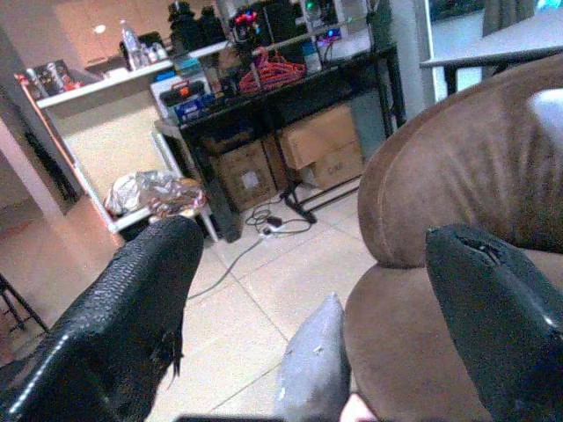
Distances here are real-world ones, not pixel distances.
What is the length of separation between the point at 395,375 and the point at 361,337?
10.9 centimetres

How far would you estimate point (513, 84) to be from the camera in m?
0.738

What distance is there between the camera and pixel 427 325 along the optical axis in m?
0.638

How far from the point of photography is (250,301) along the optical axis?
152.5cm

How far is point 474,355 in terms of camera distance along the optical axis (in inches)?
3.00

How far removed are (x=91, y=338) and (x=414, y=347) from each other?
644 millimetres

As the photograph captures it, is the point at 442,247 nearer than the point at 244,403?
Yes

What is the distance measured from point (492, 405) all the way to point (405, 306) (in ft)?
2.206

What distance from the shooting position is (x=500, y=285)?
7.0cm

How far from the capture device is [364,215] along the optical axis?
82.3 centimetres

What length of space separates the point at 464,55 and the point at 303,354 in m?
0.949

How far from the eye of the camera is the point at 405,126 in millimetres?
832

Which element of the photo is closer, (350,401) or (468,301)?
(468,301)

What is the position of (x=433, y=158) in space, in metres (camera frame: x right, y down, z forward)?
(0.315, -0.116, 0.767)

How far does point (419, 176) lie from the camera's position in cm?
77.0

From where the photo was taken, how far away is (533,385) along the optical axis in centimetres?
6.3

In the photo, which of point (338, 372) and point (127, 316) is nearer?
point (127, 316)

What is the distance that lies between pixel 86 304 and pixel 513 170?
840 mm

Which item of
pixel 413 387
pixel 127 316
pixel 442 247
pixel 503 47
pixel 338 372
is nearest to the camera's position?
pixel 127 316

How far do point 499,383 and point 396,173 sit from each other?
0.745 metres

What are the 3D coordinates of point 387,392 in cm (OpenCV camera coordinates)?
(16.4, 29.3, 58.0)

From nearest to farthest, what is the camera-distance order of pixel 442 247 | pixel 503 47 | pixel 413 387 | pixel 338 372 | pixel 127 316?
pixel 127 316 → pixel 442 247 → pixel 413 387 → pixel 338 372 → pixel 503 47

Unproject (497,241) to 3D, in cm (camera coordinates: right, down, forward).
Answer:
(4.8, 0.7, 8.2)
